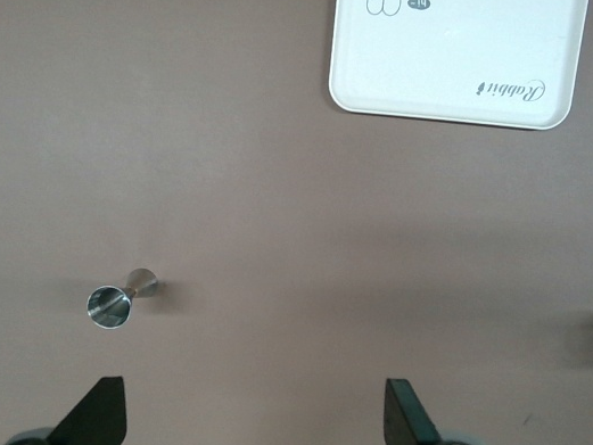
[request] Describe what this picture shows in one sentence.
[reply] A robot gripper's camera looks down on a plain greyish-brown surface with a small metal jigger on the left and part of a white tray with the word Rabbit on it at the top right.
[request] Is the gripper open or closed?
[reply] It is open.
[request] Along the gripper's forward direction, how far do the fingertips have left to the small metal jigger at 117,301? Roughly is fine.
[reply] Approx. 32 cm.
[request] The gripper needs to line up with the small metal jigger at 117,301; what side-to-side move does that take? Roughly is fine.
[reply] About 17 cm to the left, I think.
